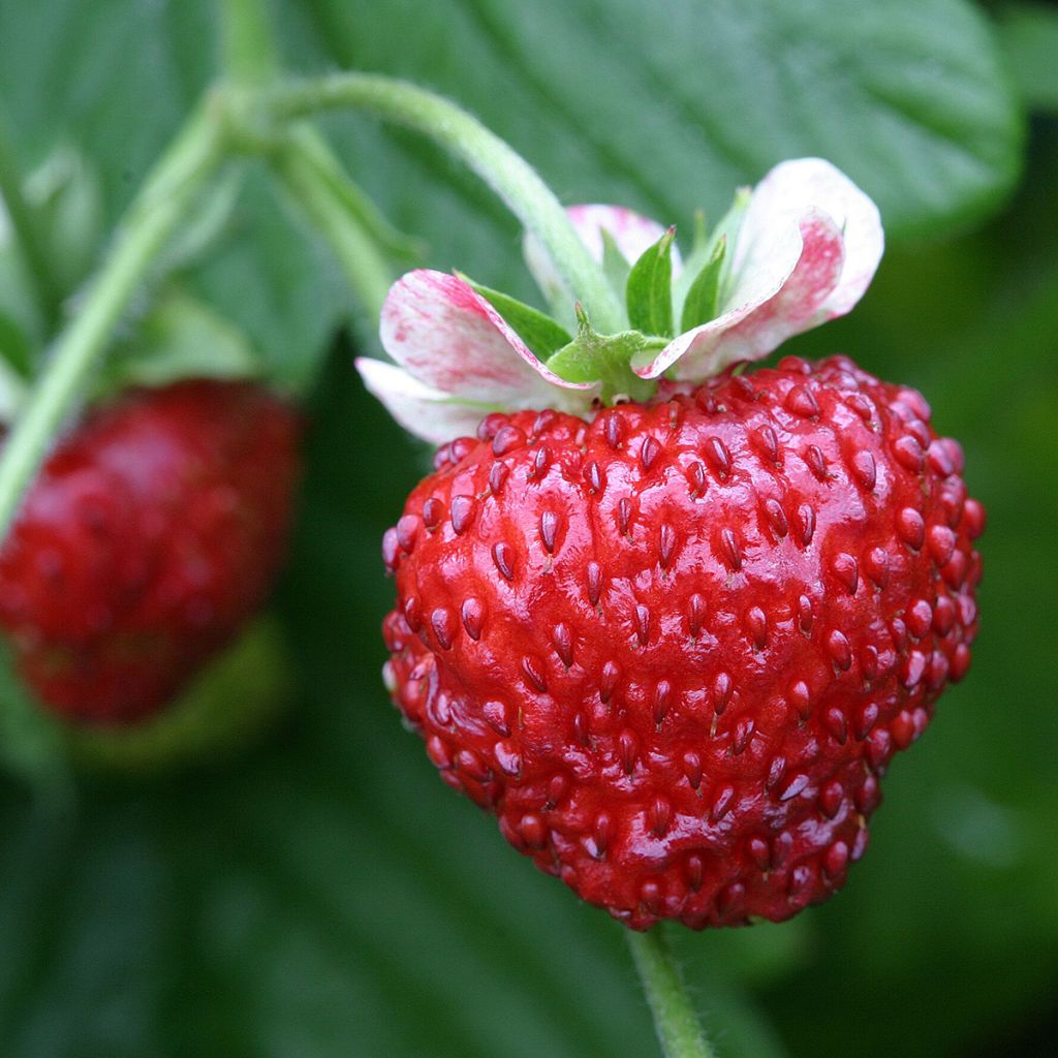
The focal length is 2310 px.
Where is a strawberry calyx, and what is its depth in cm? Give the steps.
Position in the image: (641, 259)
Edge pixels: (369, 386), (881, 229)
Size in pixels = √((881 − 369)² + (386 − 229)²) = 536 px
True size ≈ 1.8 cm
Depth = focal length × true size ÷ size in pixels = 2310 × 1.8 ÷ 536 = 7.8 cm
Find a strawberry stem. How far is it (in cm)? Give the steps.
Position in the image: (473, 156)
Edge pixels: (289, 83), (622, 311)
Size in pixels = √((622 − 289)² + (311 − 83)²) = 404 px
True size ≈ 1.4 cm
Depth = focal length × true size ÷ size in pixels = 2310 × 1.4 ÷ 404 = 8.0 cm
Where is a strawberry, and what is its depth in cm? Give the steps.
Position in the image: (675, 561)
Edge pixels: (654, 222), (691, 926)
Size in pixels = √((691 − 654)² + (926 − 222)²) = 705 px
True size ≈ 2.4 cm
Depth = focal length × true size ÷ size in pixels = 2310 × 2.4 ÷ 705 = 7.9 cm
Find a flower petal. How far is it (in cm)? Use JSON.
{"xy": [784, 268], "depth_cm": 7.6}
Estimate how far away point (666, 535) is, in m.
0.076
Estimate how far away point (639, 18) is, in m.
0.111
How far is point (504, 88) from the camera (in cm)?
11.2
